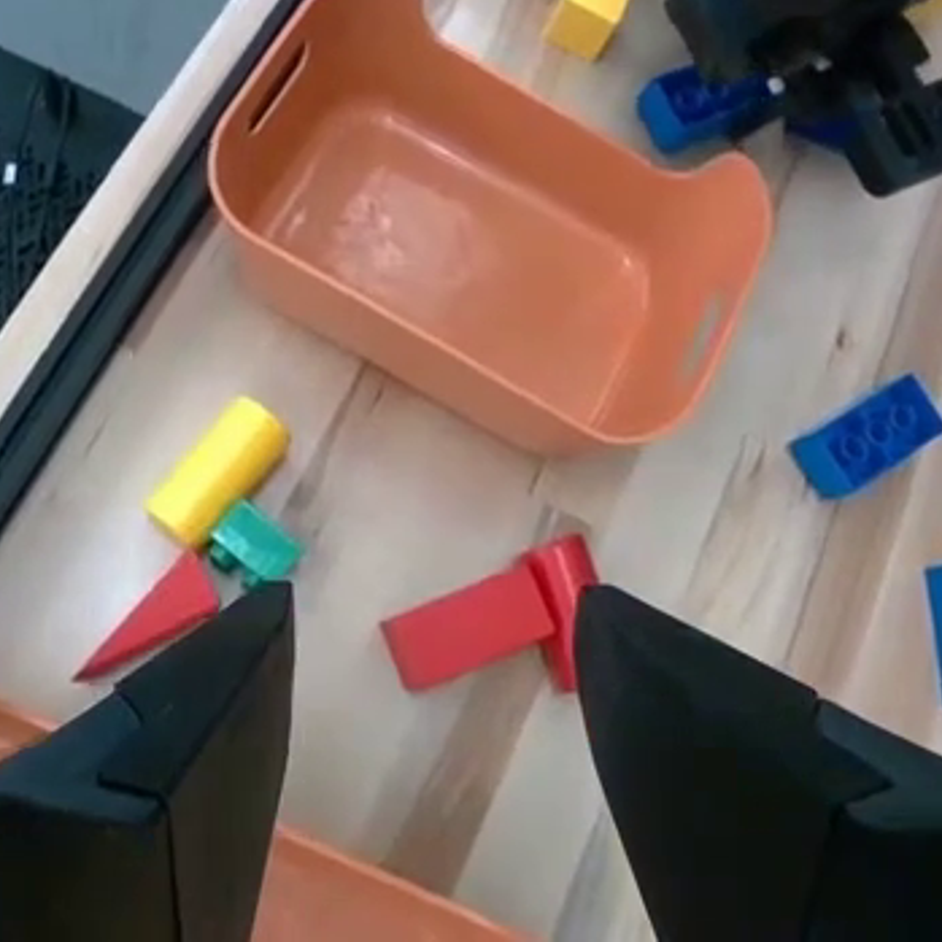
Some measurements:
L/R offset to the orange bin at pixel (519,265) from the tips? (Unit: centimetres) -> right: 6.6
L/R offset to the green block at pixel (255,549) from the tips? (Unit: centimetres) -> left: 5.0
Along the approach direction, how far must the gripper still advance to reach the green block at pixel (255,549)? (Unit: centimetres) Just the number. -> 20.8
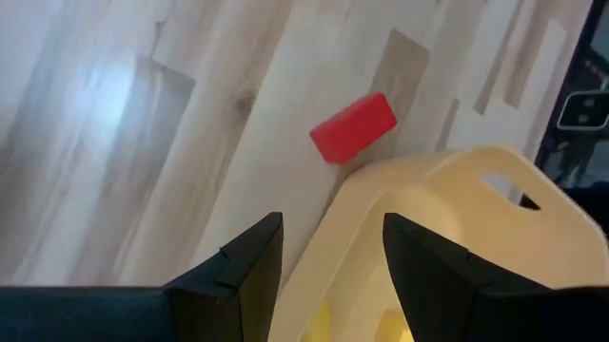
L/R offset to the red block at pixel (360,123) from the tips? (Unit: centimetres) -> right: 3.0
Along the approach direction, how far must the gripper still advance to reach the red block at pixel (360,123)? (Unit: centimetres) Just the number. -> 14.0
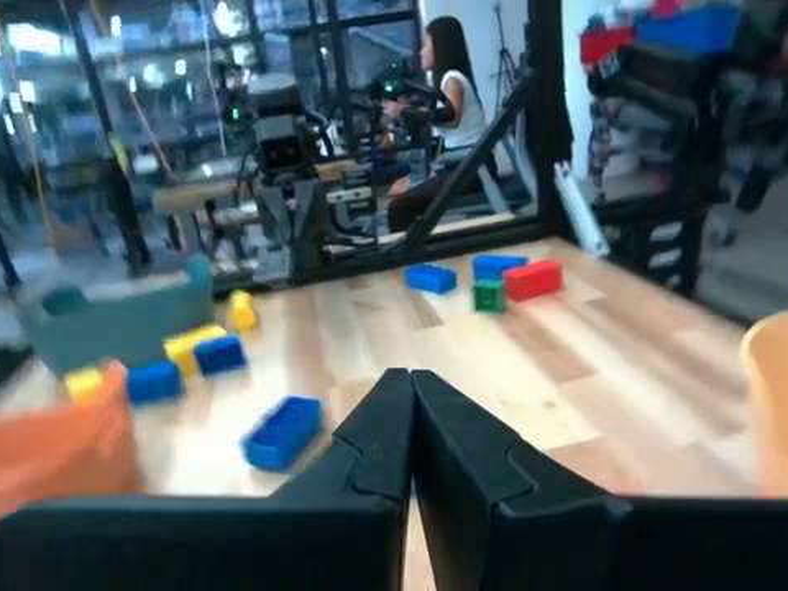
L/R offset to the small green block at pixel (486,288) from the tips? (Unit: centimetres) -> right: 11.3
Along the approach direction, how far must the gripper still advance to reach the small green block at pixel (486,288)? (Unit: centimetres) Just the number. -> 41.1
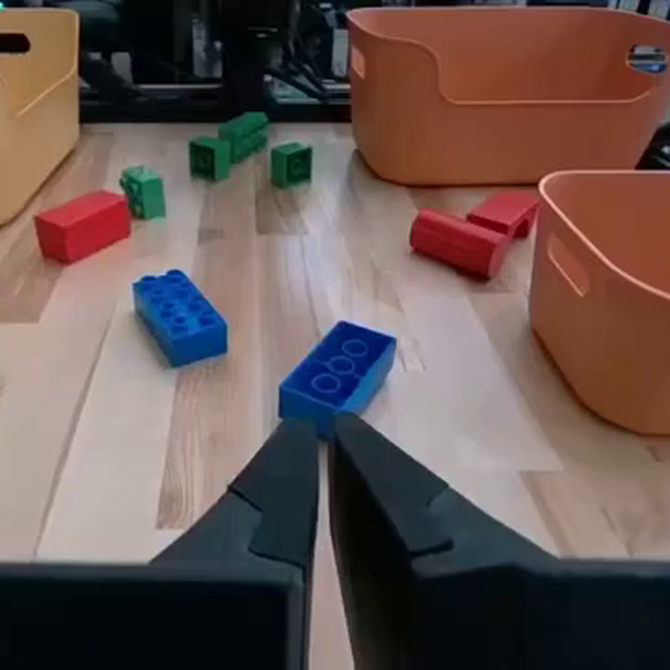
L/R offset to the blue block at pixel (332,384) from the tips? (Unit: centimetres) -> right: 2.4
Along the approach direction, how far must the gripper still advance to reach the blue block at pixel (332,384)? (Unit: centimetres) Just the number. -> 15.7
